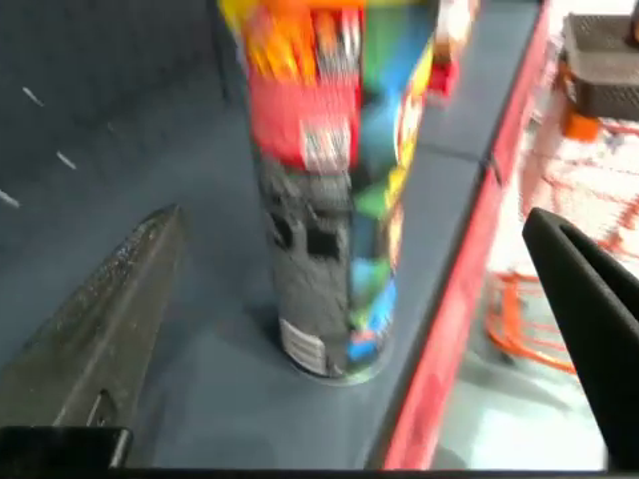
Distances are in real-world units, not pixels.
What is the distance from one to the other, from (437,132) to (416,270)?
0.203 metres

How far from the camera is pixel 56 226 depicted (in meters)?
0.335

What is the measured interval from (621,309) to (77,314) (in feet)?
0.352

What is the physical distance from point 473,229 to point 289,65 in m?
0.255

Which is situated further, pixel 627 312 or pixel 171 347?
pixel 171 347

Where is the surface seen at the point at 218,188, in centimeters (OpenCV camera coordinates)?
(-8.5, -4.3, 36.9)

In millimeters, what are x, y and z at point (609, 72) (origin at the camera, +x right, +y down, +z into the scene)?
(502, -290, 749)

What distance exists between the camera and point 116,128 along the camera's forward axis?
0.363 m

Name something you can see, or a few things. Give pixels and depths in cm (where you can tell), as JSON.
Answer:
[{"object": "can", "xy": [334, 200], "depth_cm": 16.6}, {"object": "orange cart", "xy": [599, 200]}]

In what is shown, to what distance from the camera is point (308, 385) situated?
241mm

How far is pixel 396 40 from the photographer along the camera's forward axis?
127mm

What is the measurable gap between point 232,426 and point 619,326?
192 mm

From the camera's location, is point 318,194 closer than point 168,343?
Yes

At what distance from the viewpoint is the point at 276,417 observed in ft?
0.746

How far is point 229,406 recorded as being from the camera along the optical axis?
23.2 cm

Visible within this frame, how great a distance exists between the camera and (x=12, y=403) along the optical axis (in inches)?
2.54

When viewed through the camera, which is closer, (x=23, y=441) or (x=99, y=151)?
(x=23, y=441)

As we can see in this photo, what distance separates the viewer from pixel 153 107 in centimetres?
39.4
